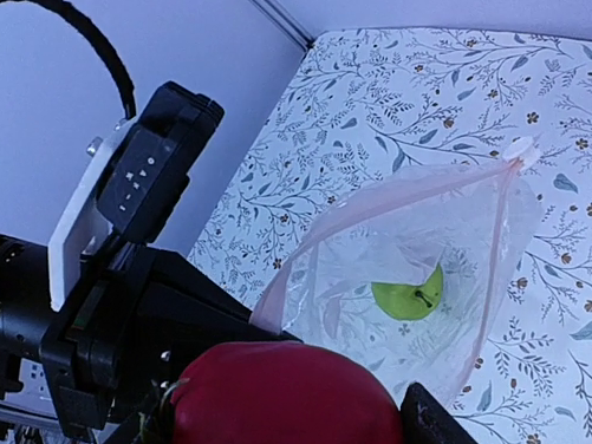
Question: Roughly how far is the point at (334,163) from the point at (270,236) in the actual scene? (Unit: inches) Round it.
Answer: approx. 6 in

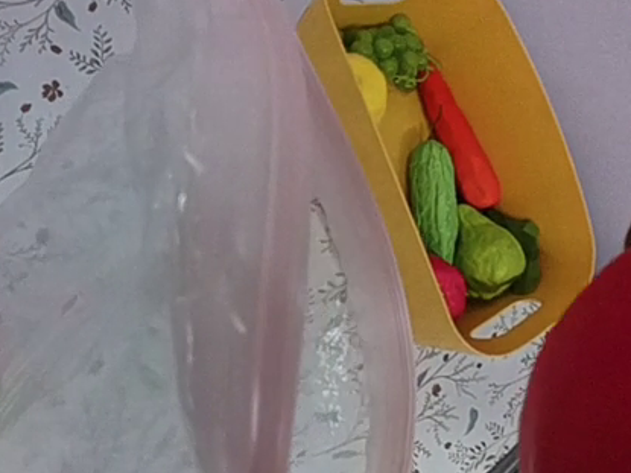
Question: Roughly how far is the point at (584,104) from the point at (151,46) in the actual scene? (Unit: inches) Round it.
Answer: approx. 20 in

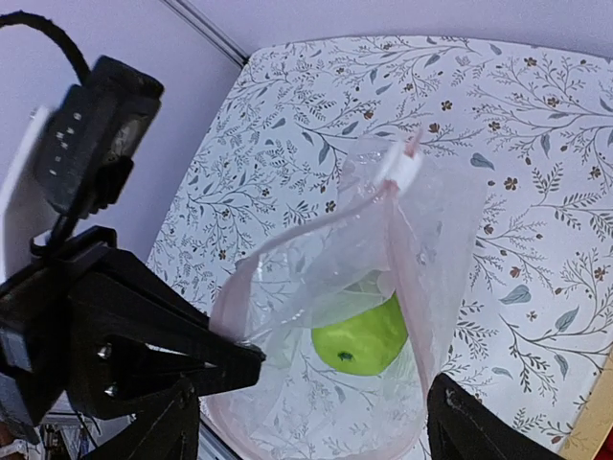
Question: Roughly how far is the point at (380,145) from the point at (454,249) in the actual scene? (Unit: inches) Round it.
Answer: approx. 7 in

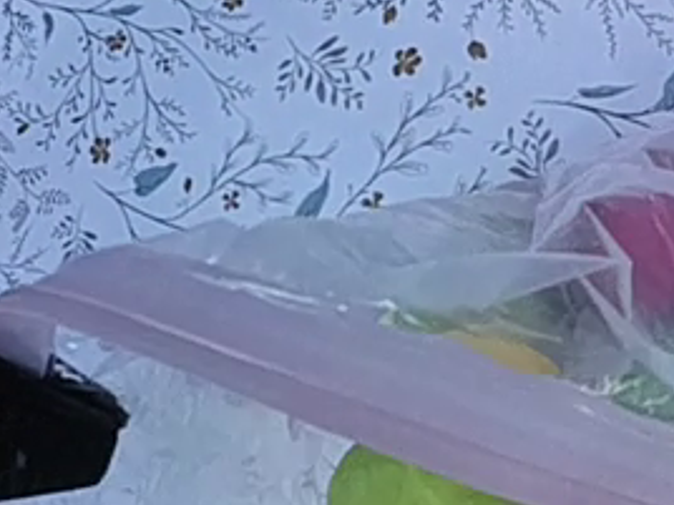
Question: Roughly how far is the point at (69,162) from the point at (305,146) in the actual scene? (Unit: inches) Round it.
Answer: approx. 7 in

